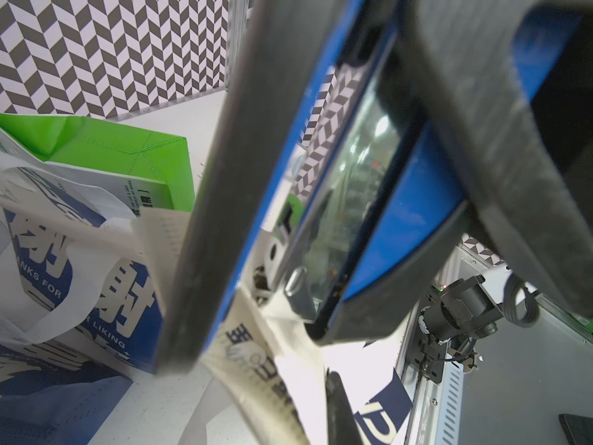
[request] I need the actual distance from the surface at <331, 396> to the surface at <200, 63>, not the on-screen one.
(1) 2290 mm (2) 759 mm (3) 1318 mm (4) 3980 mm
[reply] (2) 759 mm
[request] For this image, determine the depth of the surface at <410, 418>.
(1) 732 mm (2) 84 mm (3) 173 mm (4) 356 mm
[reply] (4) 356 mm
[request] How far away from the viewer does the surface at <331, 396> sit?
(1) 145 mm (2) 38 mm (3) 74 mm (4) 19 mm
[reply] (3) 74 mm
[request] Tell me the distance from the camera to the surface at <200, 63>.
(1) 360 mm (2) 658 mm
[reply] (2) 658 mm
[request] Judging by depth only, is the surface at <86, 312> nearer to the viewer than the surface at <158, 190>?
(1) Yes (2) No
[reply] (1) Yes
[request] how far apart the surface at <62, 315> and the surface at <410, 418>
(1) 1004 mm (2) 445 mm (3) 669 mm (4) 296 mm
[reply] (2) 445 mm
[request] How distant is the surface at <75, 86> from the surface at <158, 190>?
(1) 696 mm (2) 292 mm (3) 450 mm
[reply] (2) 292 mm
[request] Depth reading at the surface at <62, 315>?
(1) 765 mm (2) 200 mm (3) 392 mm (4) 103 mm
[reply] (2) 200 mm
